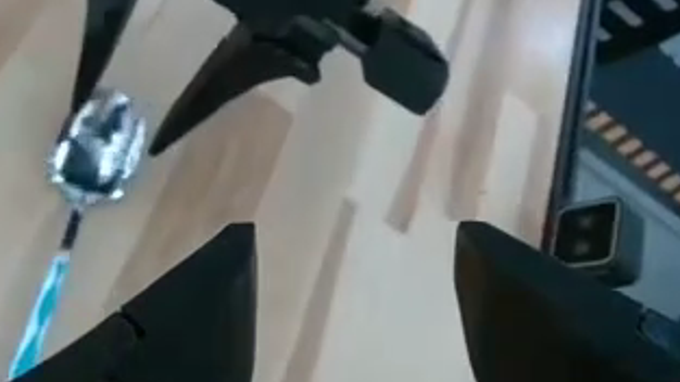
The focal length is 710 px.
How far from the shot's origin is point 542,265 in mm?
91

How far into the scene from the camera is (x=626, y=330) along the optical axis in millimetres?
73

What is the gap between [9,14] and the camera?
0.985ft

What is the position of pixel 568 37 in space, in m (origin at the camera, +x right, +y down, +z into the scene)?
(0.170, -0.116, 0.533)

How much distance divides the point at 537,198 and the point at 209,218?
0.764 feet

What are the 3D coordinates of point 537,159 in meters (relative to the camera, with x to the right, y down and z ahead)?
(0.130, -0.022, 0.478)

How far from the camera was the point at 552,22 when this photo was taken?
527mm

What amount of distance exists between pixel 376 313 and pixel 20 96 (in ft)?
0.672

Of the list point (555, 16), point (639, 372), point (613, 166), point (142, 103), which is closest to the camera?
point (639, 372)

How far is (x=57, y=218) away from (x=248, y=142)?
0.103m

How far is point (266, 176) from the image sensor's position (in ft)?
1.170

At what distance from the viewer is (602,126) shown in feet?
6.095

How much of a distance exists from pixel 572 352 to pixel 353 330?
29.6 cm

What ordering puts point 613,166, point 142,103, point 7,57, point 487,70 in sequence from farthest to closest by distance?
point 613,166 → point 487,70 → point 142,103 → point 7,57

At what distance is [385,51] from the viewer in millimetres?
244

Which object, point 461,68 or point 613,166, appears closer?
point 461,68

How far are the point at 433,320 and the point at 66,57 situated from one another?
0.234 meters

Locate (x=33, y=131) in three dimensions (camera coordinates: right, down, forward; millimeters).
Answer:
(-133, -26, 295)

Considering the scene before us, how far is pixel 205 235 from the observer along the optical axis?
33.0cm

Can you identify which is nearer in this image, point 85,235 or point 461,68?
point 85,235

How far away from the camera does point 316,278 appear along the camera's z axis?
0.359 meters

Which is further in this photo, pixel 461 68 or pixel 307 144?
pixel 461 68
